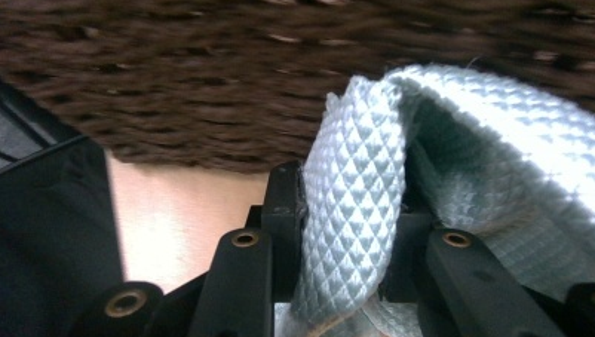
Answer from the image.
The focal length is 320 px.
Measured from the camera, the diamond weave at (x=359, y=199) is 3 inches away.
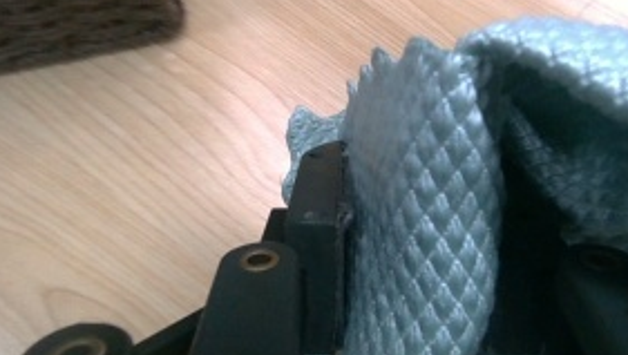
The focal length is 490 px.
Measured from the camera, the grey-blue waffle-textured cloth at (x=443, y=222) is 3 inches away.
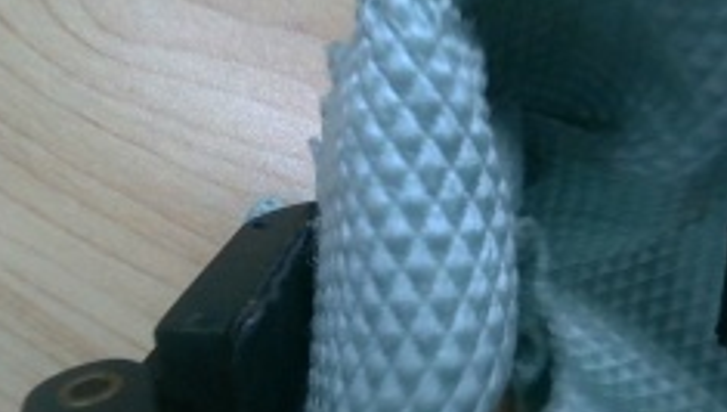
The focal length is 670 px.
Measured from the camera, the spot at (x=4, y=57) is 5 inches away.
